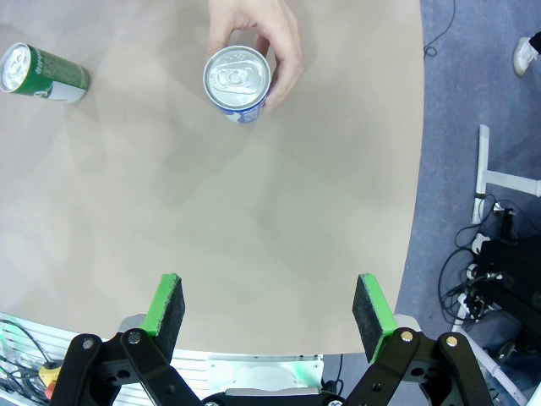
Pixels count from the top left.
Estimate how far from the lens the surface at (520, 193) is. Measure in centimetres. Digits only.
136
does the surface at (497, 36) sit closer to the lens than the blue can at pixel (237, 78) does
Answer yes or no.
no
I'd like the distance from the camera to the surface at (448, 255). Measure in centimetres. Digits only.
141
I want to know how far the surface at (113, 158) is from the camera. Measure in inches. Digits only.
14
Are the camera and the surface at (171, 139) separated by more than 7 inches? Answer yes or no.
yes
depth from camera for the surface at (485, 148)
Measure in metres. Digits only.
1.27
